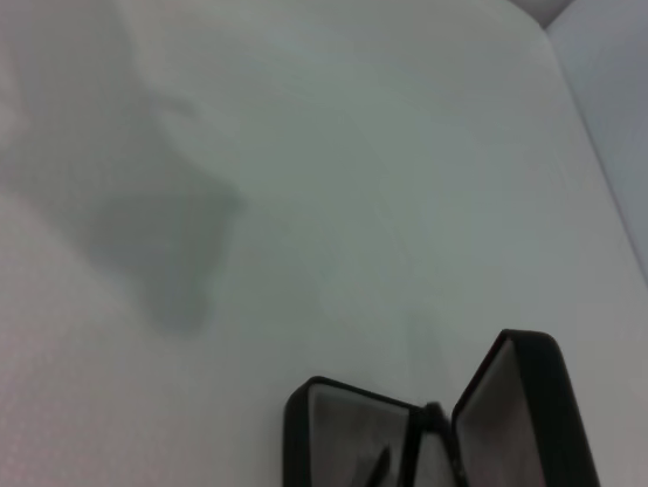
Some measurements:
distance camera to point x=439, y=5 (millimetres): 519
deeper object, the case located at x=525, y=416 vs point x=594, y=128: point x=594, y=128
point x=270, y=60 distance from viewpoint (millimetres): 348
